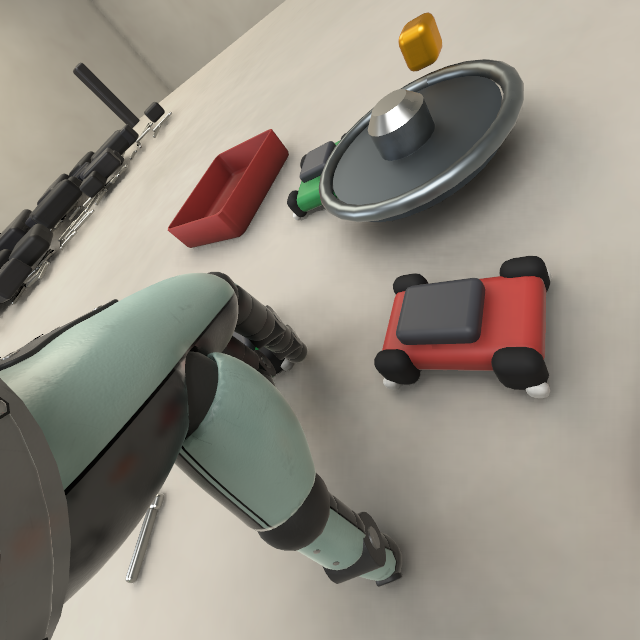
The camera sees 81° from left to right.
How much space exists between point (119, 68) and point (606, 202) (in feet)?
11.28

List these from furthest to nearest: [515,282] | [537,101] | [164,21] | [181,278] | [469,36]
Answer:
[164,21]
[469,36]
[537,101]
[515,282]
[181,278]

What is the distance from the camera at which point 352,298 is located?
23.7cm

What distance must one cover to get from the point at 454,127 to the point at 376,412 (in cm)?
16.5

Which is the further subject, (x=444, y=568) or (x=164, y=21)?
(x=164, y=21)

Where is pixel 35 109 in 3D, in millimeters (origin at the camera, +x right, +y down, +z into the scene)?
(-1765, -1306, 2314)

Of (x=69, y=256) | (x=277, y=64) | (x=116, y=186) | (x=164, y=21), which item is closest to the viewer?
(x=277, y=64)

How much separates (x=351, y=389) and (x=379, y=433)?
0.03m

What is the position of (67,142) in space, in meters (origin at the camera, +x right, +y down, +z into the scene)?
(-1.653, -1.162, 2.443)

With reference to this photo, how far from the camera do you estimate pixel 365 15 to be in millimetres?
559

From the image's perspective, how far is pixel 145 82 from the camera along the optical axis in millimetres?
2816

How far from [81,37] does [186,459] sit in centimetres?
346.0

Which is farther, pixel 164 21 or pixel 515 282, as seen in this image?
pixel 164 21

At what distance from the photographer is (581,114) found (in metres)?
0.21

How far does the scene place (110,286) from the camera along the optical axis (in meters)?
0.56

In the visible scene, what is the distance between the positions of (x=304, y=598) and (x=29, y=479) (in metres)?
0.15

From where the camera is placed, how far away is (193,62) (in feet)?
8.75

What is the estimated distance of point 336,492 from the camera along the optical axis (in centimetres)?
17.2

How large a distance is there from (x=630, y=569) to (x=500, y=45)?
0.35 m

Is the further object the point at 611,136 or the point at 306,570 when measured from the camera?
the point at 611,136

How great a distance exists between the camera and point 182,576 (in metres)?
0.20

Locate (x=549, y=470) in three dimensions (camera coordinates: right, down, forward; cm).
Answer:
(8.0, 5.3, 13.0)

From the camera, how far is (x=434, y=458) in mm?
155
